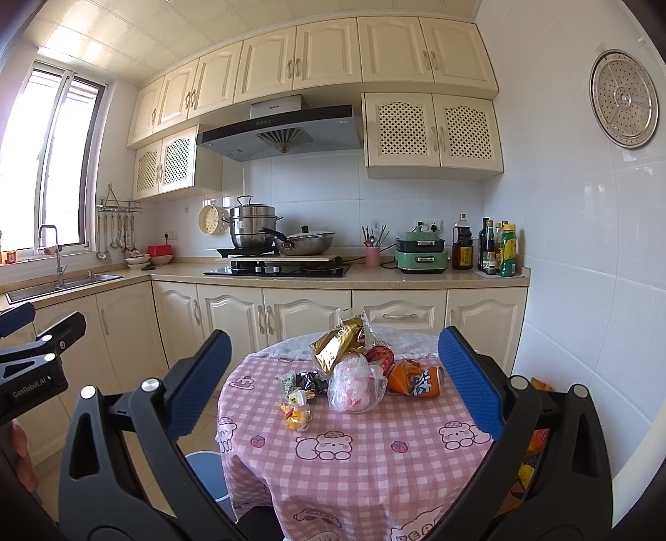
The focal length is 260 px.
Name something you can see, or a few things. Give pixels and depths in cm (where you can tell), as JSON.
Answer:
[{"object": "gold foil bag", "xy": [337, 343], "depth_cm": 43.2}, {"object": "pink checked cloth", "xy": [357, 465], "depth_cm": 24.5}, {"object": "orange wrapper", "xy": [411, 379], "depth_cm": 41.1}, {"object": "clear plastic bag", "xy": [354, 384]}]

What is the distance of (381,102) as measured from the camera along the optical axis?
3.862 ft

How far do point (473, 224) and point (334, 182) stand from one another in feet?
3.025

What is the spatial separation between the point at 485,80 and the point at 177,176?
1.992 m

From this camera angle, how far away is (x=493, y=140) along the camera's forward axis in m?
1.091

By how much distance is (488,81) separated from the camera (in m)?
0.952

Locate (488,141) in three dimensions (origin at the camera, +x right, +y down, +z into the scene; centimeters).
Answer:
(82.5, -62.1, 109.8)

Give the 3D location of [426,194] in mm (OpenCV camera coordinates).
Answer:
(560, -384, 1486)

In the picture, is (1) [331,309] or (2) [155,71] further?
(2) [155,71]

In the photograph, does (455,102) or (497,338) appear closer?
(497,338)

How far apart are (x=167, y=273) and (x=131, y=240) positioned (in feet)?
2.305

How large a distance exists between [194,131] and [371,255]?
143.0 centimetres

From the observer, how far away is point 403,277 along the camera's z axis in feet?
3.547

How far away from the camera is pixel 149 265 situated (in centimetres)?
159.5

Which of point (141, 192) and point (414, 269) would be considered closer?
point (414, 269)

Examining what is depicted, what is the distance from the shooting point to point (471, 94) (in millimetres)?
1046

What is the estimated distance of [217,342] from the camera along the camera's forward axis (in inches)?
3.63

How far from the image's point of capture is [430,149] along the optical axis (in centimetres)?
116.7
